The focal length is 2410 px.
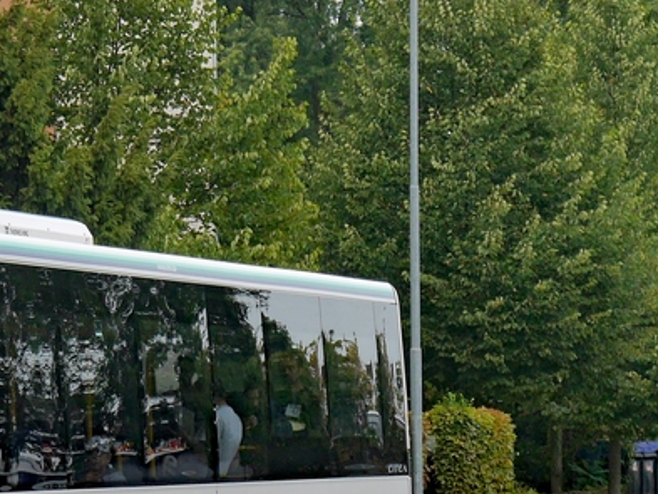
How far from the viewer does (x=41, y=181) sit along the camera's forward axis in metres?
27.6

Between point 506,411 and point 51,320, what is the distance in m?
25.1

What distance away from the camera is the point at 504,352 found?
38.7m

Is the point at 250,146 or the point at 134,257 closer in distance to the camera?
the point at 134,257

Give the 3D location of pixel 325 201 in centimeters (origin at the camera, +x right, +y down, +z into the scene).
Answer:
(-6, -77, 4111)

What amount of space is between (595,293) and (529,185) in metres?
2.12

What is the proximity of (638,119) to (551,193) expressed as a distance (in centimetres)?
980

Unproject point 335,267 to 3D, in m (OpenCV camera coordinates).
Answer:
(0.11, 0.33, 40.35)

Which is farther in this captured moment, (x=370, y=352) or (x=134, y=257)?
(x=370, y=352)

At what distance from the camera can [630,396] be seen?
4026 cm

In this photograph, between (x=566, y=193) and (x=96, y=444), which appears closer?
(x=96, y=444)

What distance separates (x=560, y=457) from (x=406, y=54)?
8.55 meters

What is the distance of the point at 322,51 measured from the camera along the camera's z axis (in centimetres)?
6941

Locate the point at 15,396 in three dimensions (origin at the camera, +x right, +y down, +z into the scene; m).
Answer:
(-1.92, 0.92, 14.72)

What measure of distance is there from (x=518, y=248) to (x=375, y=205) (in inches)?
111

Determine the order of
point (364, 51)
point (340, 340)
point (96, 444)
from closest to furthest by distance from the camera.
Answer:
point (96, 444) → point (340, 340) → point (364, 51)

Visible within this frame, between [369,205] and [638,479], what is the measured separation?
1162 cm

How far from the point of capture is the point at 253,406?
18239 mm

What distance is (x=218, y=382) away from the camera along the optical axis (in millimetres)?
17716

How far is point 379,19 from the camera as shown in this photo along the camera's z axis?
136ft

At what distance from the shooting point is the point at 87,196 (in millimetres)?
28562

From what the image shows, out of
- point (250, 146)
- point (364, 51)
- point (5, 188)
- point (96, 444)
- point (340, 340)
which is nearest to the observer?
point (96, 444)

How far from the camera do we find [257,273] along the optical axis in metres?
18.9
